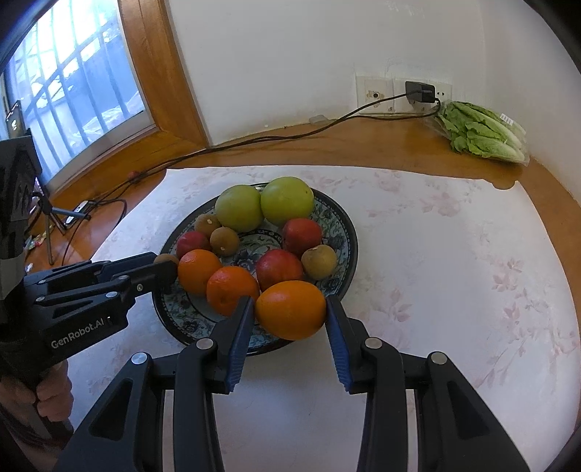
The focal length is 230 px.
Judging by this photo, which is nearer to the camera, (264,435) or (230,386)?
(230,386)

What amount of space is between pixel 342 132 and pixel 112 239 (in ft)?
1.39

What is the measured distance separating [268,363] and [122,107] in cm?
84.7

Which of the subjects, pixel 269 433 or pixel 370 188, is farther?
pixel 370 188

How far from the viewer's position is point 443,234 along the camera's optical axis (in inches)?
6.72

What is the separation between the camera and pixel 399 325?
128mm

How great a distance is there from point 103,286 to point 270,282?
4.14 inches

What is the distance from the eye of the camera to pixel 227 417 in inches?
4.02

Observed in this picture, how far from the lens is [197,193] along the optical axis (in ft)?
0.96

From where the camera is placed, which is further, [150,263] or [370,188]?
[370,188]

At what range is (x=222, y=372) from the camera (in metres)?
0.07

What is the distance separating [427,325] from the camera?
0.402 ft

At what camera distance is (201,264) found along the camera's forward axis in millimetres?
149

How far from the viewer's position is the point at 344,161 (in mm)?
297

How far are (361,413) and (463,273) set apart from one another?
0.13 m

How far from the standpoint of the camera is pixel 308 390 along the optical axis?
11.1 centimetres

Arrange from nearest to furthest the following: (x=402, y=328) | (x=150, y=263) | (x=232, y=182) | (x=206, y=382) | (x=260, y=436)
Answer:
1. (x=206, y=382)
2. (x=260, y=436)
3. (x=402, y=328)
4. (x=150, y=263)
5. (x=232, y=182)

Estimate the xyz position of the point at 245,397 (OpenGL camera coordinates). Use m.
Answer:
(-0.028, -0.100, -0.112)

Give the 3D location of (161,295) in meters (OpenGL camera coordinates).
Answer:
(-0.106, -0.048, -0.159)

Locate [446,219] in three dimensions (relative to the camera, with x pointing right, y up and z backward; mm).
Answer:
(152, 18, -182)

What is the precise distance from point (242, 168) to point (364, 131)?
0.749 ft

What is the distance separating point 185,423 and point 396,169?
314mm

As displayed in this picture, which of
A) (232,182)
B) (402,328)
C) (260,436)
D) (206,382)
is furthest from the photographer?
(232,182)
